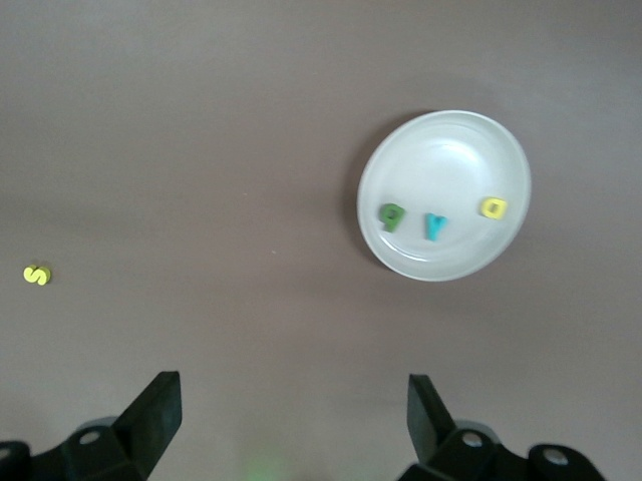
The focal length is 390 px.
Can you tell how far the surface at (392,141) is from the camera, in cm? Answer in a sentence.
The distance between the lens and the surface at (392,141) is 41.4 cm.

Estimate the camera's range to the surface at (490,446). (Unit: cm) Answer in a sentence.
The camera sees the surface at (490,446) at a depth of 10.2 cm.

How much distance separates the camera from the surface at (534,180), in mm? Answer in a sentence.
From where the picture was taken, the surface at (534,180) is about 465 mm away.

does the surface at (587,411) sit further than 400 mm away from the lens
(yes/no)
Yes

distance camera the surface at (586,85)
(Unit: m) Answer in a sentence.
The surface at (586,85) appears at a camera distance of 0.431 m.

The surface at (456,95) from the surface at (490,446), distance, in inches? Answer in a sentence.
The distance of the surface at (456,95) from the surface at (490,446) is about 15.8 in.

